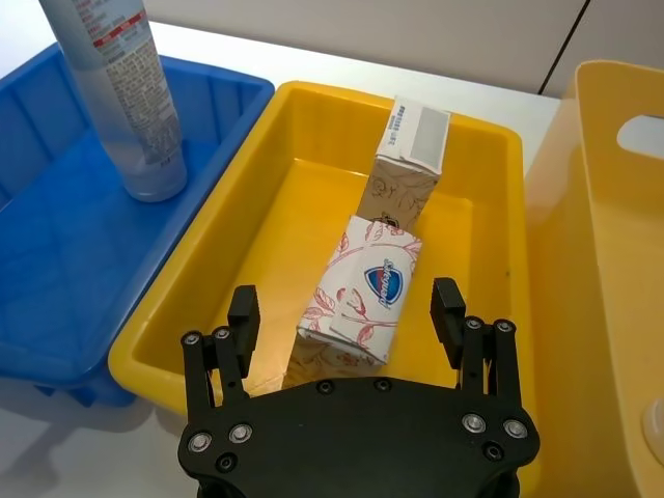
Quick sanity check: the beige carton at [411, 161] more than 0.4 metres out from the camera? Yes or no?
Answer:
no
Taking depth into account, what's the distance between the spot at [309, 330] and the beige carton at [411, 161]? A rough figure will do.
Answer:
10 centimetres
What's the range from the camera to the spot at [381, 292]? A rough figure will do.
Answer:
16 centimetres
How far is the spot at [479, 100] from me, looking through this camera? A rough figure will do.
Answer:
44 centimetres
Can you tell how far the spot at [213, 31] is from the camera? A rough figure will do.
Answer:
49 centimetres
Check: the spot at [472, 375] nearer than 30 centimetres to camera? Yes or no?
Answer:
yes
